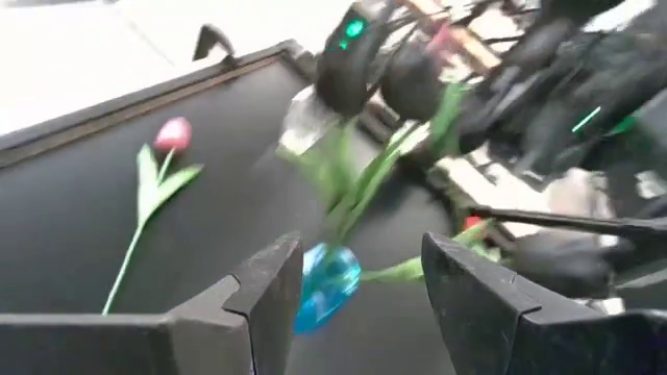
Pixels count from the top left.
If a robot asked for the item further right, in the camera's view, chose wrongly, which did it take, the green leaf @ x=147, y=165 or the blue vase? The green leaf.
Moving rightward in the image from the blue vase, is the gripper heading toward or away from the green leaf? Away from.
